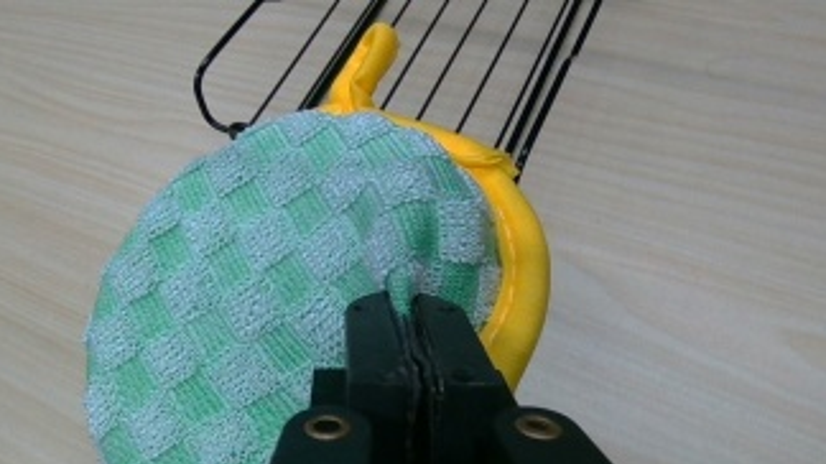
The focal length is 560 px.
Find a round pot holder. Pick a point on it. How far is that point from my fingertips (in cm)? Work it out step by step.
Where the fingertips would meet: pixel (394, 337), depth ≈ 11.2 cm
Round pot holder: pixel (353, 202), depth ≈ 11.6 cm
Forward = object depth - fingertip depth = 11.6 - 11.2 = 0.4 cm
Right of the fingertips ≈ -0.8 cm
Down from the fingertips ≈ -2.8 cm
Distance = √(forward² + right² + down²) = √(0.4² + (-0.8)² + (-2.8)²) = 2.9 cm
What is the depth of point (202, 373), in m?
0.114
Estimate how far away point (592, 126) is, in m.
0.265
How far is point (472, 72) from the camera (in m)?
0.292
